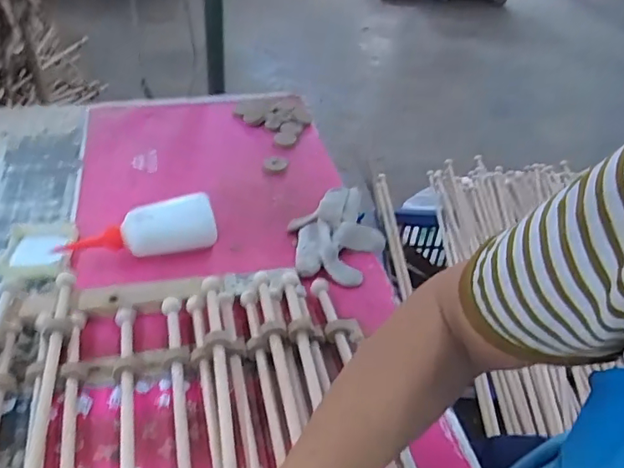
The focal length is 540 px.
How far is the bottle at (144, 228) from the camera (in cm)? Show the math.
Opposite edges: (53, 249), (216, 222)
Physical size ≈ 18.8 cm
Size in pixels = √((216 − 53)² + (249 − 222)²) = 165 px
Depth = focal length × physical size / size in pixels = 540 × 18.8 / 165 = 61.5 cm
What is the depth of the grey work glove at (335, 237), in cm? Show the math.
Opposite edges: (342, 186), (342, 286)
Physical size ≈ 11.9 cm
Size in pixels = 286 − 186 = 100 px
Depth = focal length × physical size / size in pixels = 540 × 11.9 / 100 = 64.3 cm
